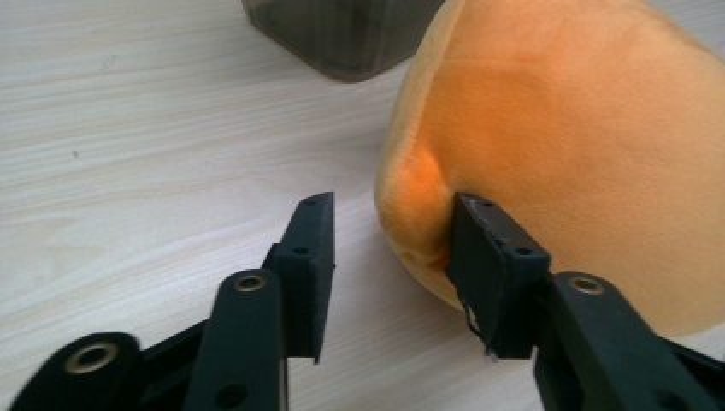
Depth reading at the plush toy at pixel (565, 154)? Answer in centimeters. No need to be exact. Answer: 12 cm
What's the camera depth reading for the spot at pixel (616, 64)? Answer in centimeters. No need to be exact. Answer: 11 cm
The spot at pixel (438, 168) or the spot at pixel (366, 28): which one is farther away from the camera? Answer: the spot at pixel (366, 28)
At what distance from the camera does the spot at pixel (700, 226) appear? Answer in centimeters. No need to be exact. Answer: 11 cm
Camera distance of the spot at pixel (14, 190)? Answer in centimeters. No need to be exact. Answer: 18 cm
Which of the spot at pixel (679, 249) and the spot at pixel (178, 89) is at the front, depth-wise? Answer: the spot at pixel (679, 249)
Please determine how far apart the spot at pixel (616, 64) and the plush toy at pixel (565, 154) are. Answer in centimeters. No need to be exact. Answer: 3 cm
